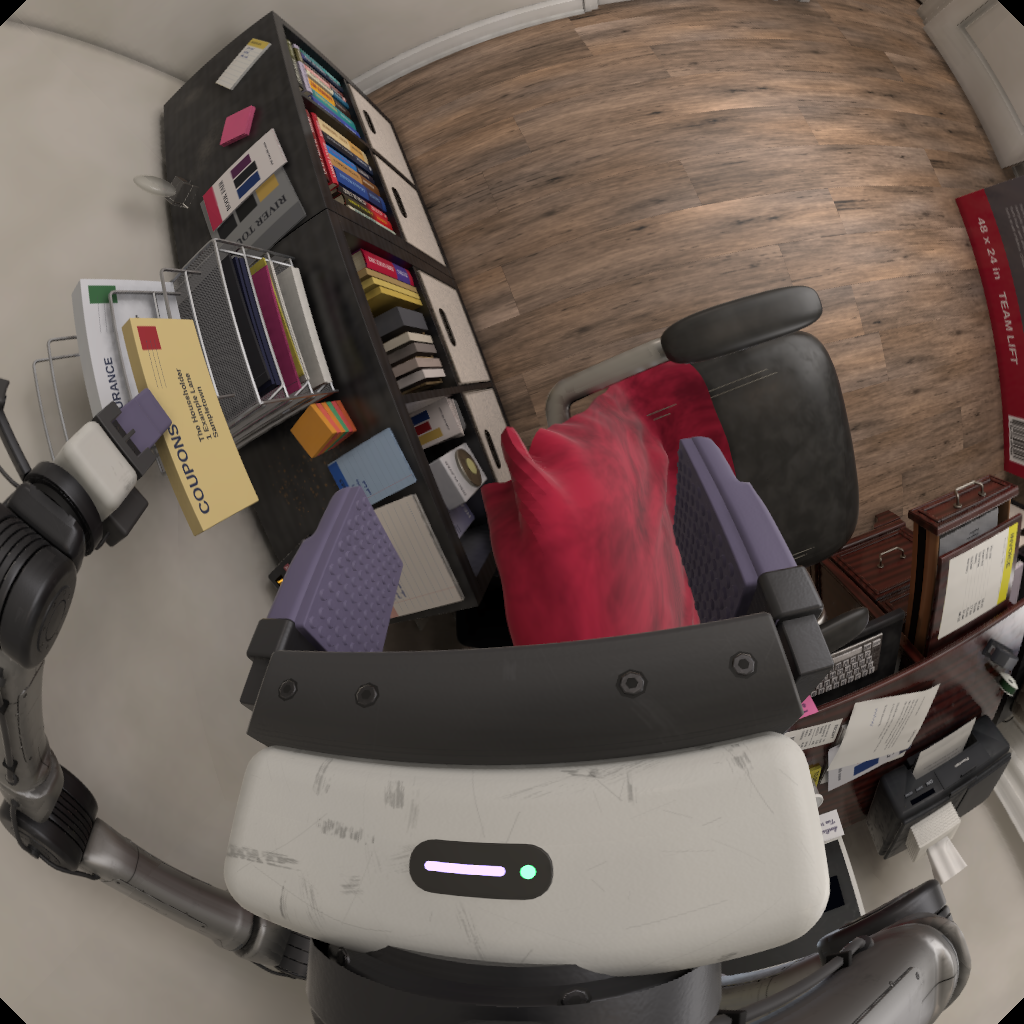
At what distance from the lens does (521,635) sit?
333mm

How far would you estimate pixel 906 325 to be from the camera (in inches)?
37.78

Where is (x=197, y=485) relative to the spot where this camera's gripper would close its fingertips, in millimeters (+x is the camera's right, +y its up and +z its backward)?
(-265, 21, -155)

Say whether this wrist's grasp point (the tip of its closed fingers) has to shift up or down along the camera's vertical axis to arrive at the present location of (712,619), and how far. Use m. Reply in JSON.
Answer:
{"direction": "down", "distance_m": 0.027}

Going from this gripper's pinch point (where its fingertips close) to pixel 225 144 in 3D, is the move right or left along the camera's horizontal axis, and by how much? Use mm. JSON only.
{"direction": "left", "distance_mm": 603}

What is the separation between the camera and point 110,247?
1.477ft

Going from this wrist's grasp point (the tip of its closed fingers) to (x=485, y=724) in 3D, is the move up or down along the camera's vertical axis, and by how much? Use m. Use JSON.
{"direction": "down", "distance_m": 0.033}

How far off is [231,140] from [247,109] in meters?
0.077

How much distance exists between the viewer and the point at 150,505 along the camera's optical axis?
21.35 inches

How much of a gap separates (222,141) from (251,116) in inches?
3.23

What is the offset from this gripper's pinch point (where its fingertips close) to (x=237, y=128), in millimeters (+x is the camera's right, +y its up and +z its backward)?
(-566, 784, -350)

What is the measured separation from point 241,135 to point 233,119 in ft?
0.227

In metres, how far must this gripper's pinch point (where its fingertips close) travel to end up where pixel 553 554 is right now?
0.207

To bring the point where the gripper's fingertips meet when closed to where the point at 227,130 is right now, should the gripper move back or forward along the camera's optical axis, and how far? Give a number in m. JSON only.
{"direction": "forward", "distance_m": 0.352}

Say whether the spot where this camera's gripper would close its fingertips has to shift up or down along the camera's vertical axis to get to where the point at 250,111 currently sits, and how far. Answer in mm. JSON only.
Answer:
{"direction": "up", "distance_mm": 816}

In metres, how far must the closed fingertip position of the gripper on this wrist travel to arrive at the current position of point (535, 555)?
0.211

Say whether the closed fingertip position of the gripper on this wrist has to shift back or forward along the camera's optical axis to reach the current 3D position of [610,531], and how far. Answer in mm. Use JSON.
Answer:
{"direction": "forward", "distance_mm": 256}

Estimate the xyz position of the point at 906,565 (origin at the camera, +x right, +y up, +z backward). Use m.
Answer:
(1.215, -0.165, -0.904)

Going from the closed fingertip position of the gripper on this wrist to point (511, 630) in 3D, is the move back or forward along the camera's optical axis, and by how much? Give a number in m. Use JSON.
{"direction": "forward", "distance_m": 0.212}

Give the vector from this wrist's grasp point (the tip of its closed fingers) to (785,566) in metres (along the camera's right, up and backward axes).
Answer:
(0.051, -0.012, 0.058)
